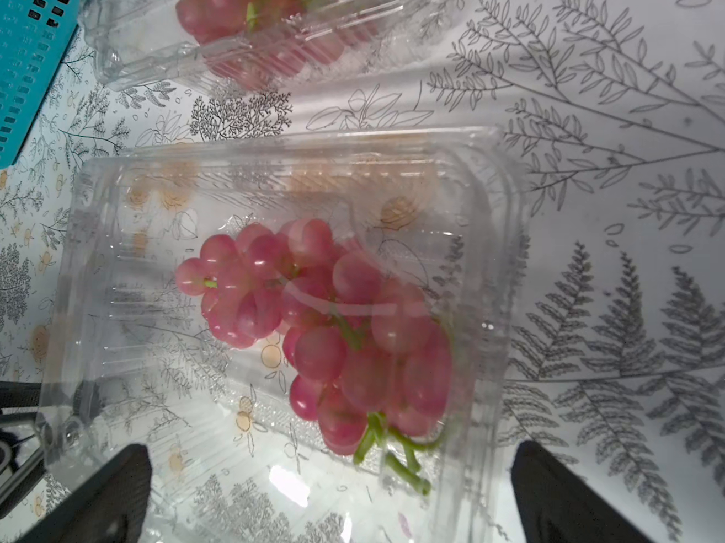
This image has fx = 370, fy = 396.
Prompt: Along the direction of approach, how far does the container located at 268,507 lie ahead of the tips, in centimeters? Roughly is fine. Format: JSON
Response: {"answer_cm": 5}

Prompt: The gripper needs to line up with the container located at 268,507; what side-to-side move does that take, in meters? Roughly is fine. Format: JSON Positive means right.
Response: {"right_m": -0.03}

